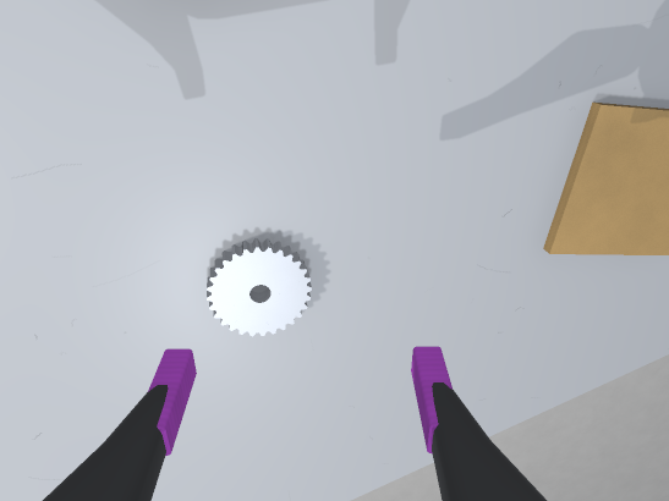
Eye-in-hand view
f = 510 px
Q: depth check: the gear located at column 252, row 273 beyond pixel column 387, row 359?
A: no
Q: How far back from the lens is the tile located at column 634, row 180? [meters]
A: 0.299 meters from the camera.
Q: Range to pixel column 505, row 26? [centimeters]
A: Somewhere near 24.9 centimeters.
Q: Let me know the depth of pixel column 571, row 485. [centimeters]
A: Maybe 211.6 centimeters.
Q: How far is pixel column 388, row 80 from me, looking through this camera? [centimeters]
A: Looks like 25.0 centimeters.
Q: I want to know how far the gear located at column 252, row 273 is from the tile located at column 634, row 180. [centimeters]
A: Just about 22.6 centimeters.
